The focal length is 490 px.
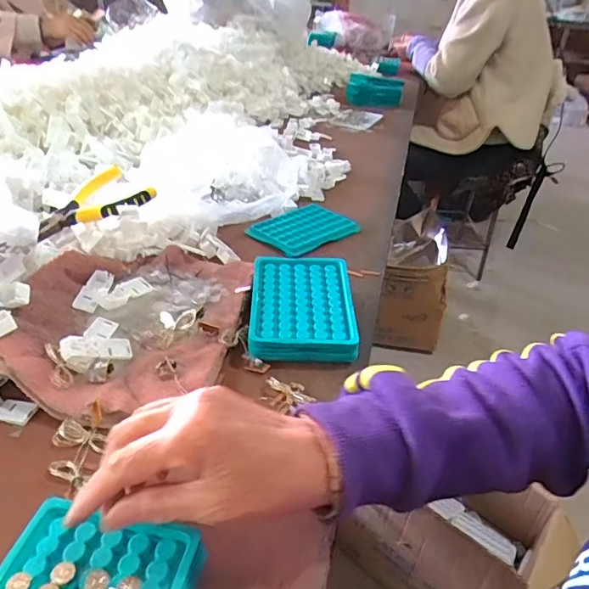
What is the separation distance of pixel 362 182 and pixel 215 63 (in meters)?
0.469

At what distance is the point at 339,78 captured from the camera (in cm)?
141.4

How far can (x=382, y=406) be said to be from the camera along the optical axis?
292 mm

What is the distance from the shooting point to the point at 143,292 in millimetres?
481

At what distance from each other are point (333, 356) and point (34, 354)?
243mm

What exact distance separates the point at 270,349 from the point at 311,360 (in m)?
0.039

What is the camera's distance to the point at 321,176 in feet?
2.604

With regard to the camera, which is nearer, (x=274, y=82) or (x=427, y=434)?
(x=427, y=434)

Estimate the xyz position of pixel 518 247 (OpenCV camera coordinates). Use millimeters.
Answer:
(990, -208, 2183)

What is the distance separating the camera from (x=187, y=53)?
1.052 m

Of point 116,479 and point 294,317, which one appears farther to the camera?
point 294,317

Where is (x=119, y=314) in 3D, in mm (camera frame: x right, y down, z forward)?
(-160, 18, 452)

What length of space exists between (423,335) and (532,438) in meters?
1.243

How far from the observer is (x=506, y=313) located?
6.049 feet

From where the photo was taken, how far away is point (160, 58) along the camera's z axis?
1.014 metres

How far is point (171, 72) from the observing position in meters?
1.003

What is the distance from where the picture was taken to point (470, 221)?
88.59 inches

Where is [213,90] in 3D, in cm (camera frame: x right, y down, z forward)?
(-17.0, -42.7, 103.5)

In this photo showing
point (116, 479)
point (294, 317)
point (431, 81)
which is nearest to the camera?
point (116, 479)

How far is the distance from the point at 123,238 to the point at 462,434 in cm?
39.6

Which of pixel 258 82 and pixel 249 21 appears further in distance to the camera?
pixel 249 21

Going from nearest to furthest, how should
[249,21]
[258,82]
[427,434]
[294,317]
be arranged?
[427,434], [294,317], [258,82], [249,21]

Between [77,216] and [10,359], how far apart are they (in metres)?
0.196
